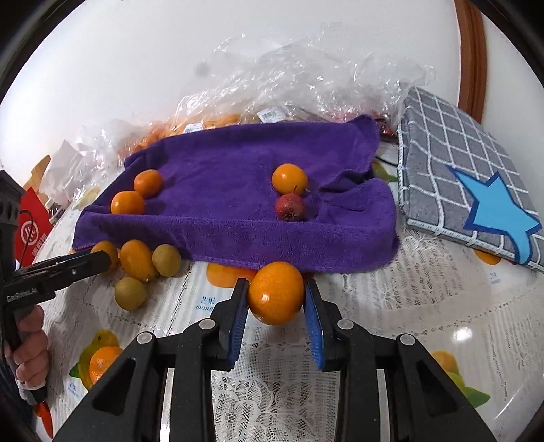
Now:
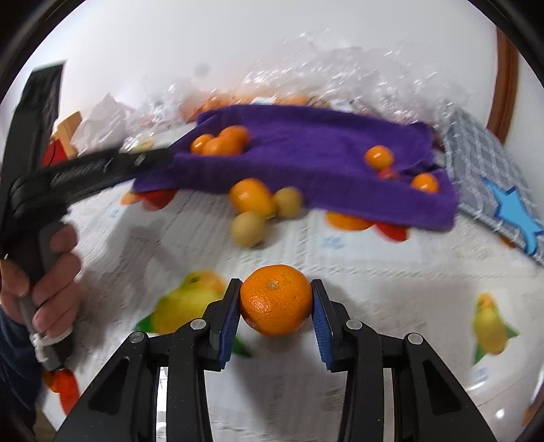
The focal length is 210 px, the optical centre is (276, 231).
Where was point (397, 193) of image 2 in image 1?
[280, 236]
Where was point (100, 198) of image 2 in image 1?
[56, 253]
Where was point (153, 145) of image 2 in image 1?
[98, 192]
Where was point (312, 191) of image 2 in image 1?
[188, 245]
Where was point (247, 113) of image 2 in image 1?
[173, 146]
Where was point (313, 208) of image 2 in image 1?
[197, 262]
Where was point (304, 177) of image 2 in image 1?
[176, 232]
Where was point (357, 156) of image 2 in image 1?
[270, 179]
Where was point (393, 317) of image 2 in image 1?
[261, 398]
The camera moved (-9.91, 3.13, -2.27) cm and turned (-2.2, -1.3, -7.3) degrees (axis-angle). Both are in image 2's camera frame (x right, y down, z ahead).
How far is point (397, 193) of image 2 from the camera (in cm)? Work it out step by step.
In image 1: (280, 236)
Lens distortion: too large to triangulate
Estimated depth ≈ 15.7 cm
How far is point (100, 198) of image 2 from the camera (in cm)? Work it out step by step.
In image 1: (56, 253)
Lens distortion: too large to triangulate
Estimated depth ≈ 22.8 cm
